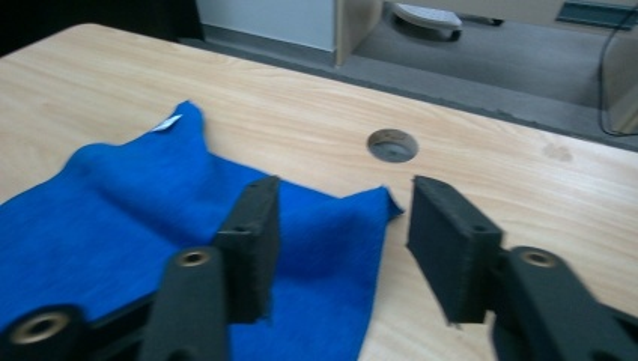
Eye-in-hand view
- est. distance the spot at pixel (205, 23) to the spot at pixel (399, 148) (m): 1.80
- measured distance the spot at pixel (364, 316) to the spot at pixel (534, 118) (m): 1.37
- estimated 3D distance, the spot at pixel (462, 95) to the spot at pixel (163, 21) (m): 1.37
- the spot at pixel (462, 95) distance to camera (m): 1.37
